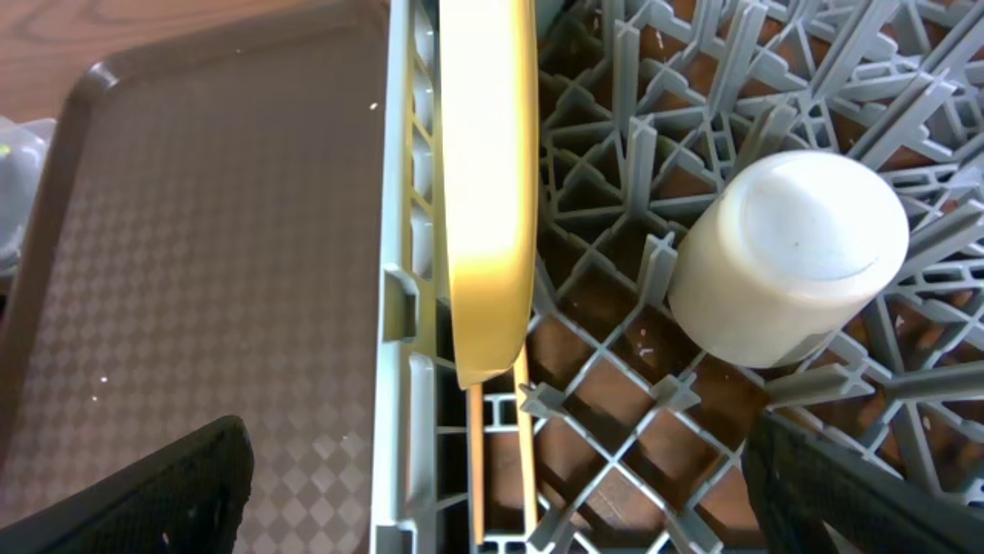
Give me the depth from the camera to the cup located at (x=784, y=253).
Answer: 0.164 meters
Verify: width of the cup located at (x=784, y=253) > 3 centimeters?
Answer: Yes
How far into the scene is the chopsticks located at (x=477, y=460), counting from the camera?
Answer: 0.254 meters
